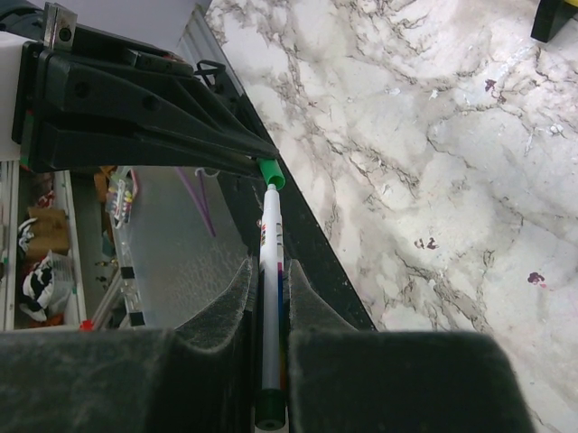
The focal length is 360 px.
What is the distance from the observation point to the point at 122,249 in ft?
2.837

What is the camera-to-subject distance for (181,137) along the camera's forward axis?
197 mm

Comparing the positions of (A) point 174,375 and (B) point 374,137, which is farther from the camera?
(B) point 374,137

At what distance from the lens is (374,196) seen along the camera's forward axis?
1.147ft

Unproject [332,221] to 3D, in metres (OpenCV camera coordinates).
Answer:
(0.045, 0.003, 0.387)

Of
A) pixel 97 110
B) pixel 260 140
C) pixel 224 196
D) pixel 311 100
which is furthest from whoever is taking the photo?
pixel 224 196

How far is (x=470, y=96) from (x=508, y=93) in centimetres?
2.8

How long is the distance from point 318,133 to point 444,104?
0.148 meters

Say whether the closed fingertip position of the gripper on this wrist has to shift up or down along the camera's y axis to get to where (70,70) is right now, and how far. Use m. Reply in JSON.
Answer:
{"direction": "up", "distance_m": 0.083}

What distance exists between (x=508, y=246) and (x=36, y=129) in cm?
30.3

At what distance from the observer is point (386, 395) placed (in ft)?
0.102

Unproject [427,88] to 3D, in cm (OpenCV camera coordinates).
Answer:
(12.2, -11.7, 31.6)

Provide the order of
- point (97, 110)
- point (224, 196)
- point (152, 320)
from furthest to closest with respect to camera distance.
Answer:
1. point (152, 320)
2. point (224, 196)
3. point (97, 110)

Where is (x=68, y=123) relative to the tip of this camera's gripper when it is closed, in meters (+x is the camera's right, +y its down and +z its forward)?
(-0.101, -0.066, 0.019)

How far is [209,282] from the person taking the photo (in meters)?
0.565

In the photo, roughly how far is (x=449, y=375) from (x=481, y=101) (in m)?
0.305

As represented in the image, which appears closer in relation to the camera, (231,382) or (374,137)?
(231,382)

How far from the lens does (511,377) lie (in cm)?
3.2

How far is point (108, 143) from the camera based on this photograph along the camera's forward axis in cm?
18.1

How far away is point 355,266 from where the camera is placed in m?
0.360

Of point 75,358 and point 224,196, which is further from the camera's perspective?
point 224,196

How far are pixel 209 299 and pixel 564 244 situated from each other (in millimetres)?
464

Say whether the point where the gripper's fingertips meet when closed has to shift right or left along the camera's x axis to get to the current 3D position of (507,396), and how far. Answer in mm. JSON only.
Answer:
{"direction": "right", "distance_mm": 25}

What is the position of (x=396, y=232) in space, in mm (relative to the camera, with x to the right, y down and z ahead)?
(98, 12, 329)

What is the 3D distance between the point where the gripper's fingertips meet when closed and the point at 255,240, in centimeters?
33.5

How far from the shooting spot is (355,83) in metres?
0.377

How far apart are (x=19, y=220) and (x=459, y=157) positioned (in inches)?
103.45
